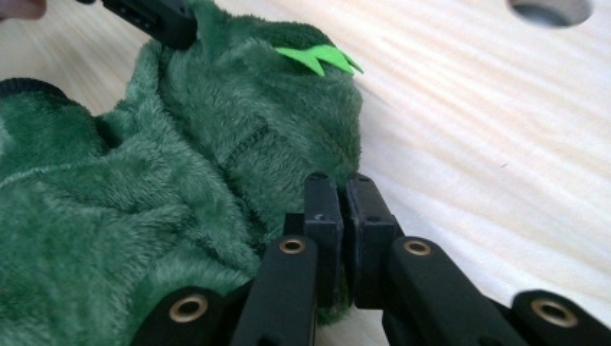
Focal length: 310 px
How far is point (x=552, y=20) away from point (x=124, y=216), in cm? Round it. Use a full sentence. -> Taking depth into account, point (x=552, y=20) and point (x=124, y=216) are 26 cm apart.
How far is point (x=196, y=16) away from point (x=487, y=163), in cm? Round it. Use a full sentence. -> Taking depth into account, point (x=196, y=16) and point (x=487, y=163) are 16 cm apart.
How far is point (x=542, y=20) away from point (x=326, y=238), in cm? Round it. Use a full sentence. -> Taking depth into account, point (x=542, y=20) and point (x=326, y=238) are 22 cm apart.
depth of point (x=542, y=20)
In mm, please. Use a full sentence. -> From where the picture was taken, point (x=542, y=20) is about 198 mm away.
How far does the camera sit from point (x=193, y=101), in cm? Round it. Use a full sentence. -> Along the camera's viewing axis, point (x=193, y=101) is 13 cm out.
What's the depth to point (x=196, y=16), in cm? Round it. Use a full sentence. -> The camera is separated from point (x=196, y=16) by 14 cm.
